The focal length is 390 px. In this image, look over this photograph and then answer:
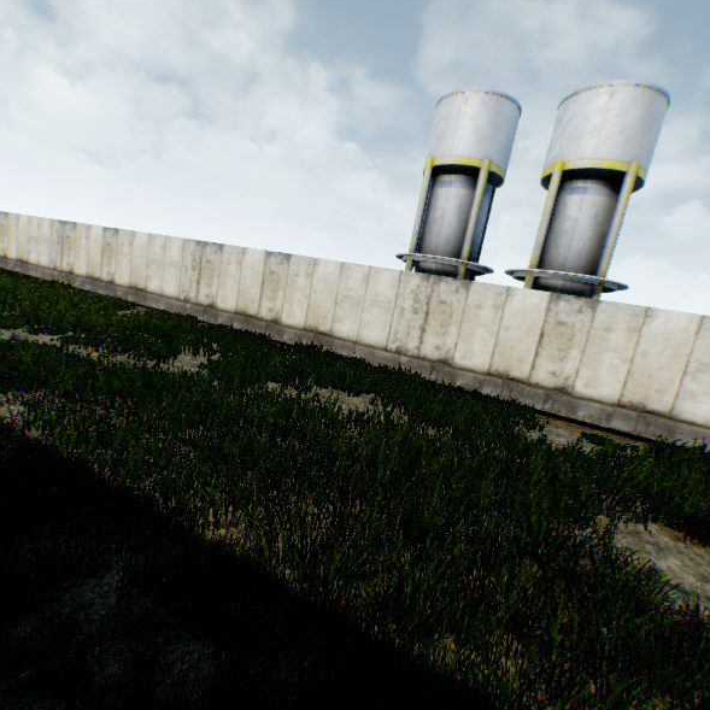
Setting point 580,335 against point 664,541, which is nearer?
point 664,541

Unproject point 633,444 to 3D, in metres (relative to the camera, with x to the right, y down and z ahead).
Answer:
(7.80, 2.51, 10.96)

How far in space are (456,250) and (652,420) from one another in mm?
11331

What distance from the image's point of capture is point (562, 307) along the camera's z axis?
471 inches

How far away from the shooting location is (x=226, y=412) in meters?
7.04

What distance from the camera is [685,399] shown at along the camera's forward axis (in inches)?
427

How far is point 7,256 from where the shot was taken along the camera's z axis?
24979 millimetres

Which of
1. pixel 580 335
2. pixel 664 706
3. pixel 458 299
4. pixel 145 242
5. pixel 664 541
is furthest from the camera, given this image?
pixel 145 242

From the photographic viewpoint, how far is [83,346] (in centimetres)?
1021

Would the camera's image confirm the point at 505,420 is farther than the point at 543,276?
No

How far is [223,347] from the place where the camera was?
1248 centimetres

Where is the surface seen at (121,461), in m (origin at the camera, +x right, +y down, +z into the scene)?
(-2.81, 1.28, 4.55)

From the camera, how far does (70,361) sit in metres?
8.17

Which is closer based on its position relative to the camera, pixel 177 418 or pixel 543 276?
pixel 177 418

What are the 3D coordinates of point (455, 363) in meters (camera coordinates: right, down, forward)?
(3.45, 0.30, 13.39)

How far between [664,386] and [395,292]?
8.45m

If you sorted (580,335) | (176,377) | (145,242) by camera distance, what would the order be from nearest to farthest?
1. (176,377)
2. (580,335)
3. (145,242)

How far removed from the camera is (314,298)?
15.6 meters

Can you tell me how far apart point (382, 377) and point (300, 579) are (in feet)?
29.9

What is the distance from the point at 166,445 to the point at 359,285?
10.7m

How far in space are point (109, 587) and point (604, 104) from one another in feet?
69.9

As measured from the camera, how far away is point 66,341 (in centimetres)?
936

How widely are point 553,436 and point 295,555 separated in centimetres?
885
